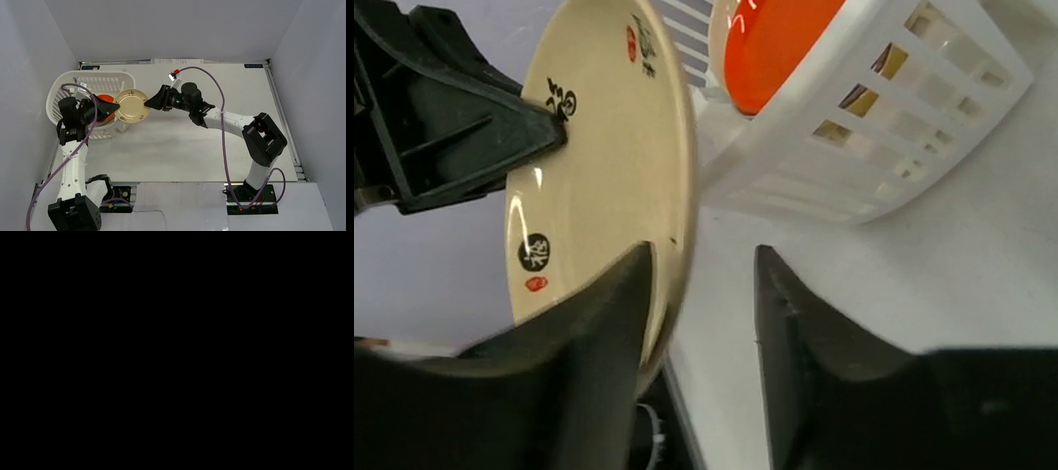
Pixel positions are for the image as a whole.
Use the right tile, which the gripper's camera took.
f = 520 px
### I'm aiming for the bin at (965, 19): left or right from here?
right

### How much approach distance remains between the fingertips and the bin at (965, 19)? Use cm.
13.0

